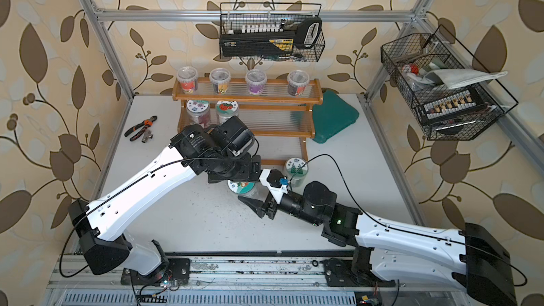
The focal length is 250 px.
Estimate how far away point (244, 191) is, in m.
0.654
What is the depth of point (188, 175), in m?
0.448
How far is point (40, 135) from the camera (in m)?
0.709
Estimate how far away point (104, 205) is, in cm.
40.0
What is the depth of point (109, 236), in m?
0.395
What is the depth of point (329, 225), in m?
0.582
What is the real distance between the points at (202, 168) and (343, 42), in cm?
87.9
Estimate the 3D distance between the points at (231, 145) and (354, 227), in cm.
32.5
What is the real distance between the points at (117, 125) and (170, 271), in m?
0.699
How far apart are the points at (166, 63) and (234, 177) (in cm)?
72.6
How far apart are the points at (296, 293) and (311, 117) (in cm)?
55.6
